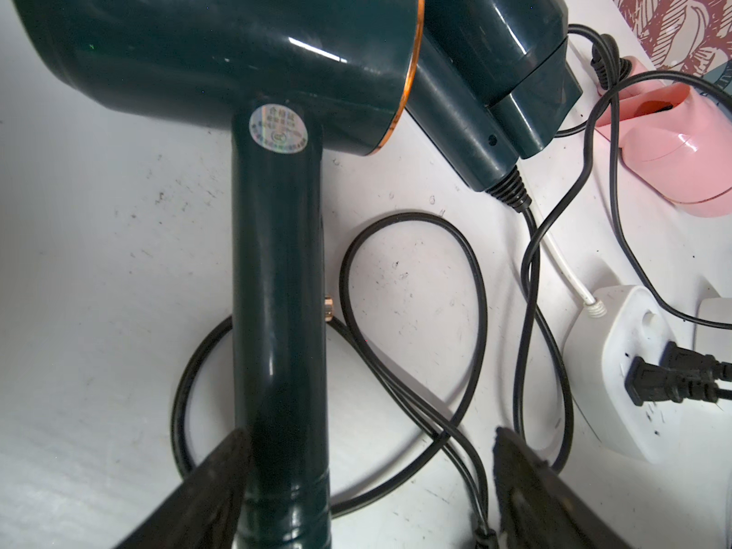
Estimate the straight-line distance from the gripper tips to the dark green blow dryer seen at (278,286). Around 2.2 inches
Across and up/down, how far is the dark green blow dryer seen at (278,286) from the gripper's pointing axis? Left by 1.2 inches; up by 1.4 inches
